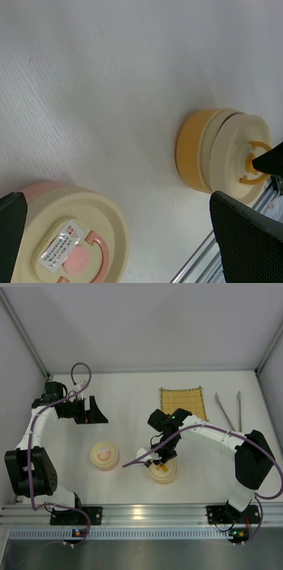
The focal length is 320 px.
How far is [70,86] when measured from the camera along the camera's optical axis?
0.31m

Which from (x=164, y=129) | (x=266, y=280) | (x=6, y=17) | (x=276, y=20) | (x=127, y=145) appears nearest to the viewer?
(x=266, y=280)

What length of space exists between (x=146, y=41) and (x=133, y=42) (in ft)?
0.07

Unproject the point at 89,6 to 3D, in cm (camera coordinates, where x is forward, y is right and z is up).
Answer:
(32.2, -5.2, 13.5)

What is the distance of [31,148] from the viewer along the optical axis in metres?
0.29

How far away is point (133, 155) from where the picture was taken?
0.38 metres

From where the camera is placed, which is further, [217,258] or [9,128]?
[217,258]

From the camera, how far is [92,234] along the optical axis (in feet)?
0.86

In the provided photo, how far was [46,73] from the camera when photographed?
0.965 feet

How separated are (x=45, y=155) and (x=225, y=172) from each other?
20.2cm

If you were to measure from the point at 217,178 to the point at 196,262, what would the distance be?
171mm

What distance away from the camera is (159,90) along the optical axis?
39.9 cm

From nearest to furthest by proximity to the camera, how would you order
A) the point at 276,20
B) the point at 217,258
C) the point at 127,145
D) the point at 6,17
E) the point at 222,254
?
the point at 222,254
the point at 6,17
the point at 127,145
the point at 217,258
the point at 276,20

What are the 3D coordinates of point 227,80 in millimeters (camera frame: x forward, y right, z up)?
(499, 129, 91)

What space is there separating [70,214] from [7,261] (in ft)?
0.45

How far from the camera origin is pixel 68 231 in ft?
0.81

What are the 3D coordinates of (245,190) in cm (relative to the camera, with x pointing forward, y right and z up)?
(40.8, 12.9, -6.1)

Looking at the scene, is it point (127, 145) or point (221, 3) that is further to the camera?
point (221, 3)

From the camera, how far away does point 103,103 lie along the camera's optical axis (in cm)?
34.2

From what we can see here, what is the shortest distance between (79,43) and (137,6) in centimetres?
9.3

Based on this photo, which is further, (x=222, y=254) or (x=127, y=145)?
(x=127, y=145)

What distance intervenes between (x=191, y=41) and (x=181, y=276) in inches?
12.88

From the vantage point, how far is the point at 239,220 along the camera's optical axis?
0.11m
